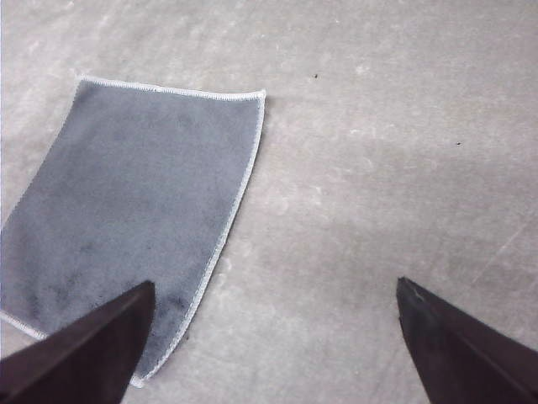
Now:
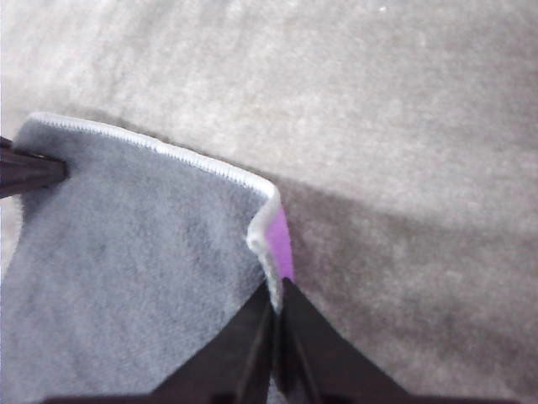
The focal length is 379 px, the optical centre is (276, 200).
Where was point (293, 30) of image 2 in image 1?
[225, 42]
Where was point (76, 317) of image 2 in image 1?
[110, 170]
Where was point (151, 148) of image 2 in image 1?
[153, 90]
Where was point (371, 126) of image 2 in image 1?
[260, 74]
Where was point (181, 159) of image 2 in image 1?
[172, 92]
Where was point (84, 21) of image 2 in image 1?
[86, 33]
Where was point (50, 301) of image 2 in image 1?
[86, 169]
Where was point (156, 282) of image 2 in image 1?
[162, 143]
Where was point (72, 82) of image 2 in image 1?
[82, 65]
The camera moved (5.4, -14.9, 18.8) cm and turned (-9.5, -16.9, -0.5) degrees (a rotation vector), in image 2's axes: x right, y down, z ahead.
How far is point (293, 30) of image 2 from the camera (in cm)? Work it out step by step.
In image 1: (225, 42)
Lens distortion: small
With the camera's turn undone = (225, 42) rotated by (9.5, 16.9, 0.5) degrees = (340, -39)
Shift in y = -39 - 30 = -69 px
Pixels from centre = -39 - 200 = -239 px
Depth = (focal length * move down - pixels from centre * move ahead) / shift = (379 * (-14.9) - (-239) * 18.8) / (-69) = (-5647.1 - (-4493.2)) / (-69) = -1153.9 / (-69) = 16.7 cm
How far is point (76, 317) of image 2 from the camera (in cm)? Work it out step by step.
In image 1: (110, 170)
Lens distortion: small
With the camera's turn undone = (110, 170) rotated by (9.5, 16.9, 0.5) degrees = (229, 109)
Shift in y = 109 - 317 = -208 px
Pixels from centre = 109 - 200 = -91 px
Depth = (focal length * move down - pixels from centre * move ahead) / shift = (379 * (-14.9) - (-91) * 18.8) / (-208) = (-5647.1 - (-1710.8)) / (-208) = -3936.3 / (-208) = 18.9 cm
